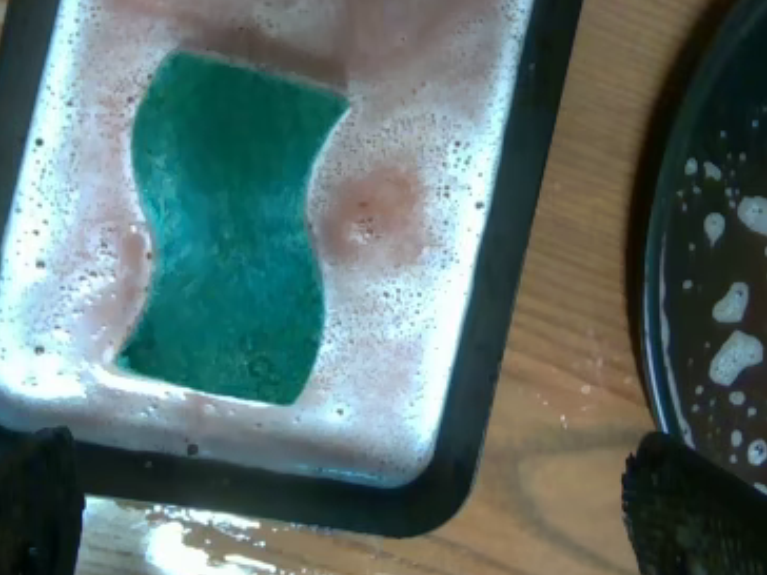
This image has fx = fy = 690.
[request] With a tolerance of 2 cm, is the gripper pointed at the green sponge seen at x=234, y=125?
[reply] No.
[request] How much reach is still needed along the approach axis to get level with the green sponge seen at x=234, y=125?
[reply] About 17.6 cm.
